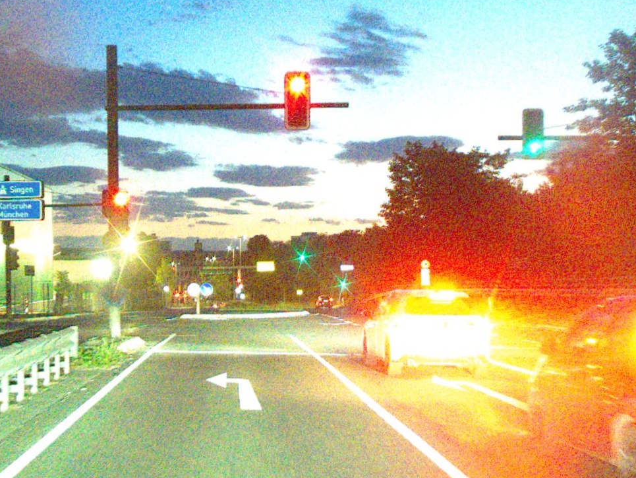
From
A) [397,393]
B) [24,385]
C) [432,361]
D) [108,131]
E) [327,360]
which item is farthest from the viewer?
[108,131]

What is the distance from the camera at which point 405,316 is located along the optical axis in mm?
18123

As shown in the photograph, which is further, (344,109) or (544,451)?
(344,109)

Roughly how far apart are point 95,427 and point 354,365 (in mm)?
9847

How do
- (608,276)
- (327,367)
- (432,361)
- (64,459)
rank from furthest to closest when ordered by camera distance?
(608,276) → (327,367) → (432,361) → (64,459)

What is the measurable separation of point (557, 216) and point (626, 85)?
29.0 ft

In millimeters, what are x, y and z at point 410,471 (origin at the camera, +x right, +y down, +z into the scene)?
(766, 1831, 8819)

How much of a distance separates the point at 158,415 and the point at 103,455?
283cm

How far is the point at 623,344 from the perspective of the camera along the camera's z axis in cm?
849

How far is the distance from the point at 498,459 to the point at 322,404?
4.47 metres

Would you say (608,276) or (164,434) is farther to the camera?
(608,276)

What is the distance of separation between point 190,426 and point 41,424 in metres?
1.62

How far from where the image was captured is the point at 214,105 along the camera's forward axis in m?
27.2

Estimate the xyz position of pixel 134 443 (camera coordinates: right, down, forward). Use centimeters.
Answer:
(-176, 187, 1011)

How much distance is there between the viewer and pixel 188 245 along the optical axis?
53.3m

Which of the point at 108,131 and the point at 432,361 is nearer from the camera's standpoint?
the point at 432,361

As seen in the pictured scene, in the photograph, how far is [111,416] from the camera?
1217 centimetres

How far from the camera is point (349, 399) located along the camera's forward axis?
46.6 ft

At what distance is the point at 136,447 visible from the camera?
384 inches

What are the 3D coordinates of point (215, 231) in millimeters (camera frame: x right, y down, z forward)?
(-5141, -379, 53317)

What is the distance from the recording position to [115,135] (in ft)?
88.3

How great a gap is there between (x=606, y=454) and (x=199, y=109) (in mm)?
19874

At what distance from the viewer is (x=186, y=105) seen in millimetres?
27128
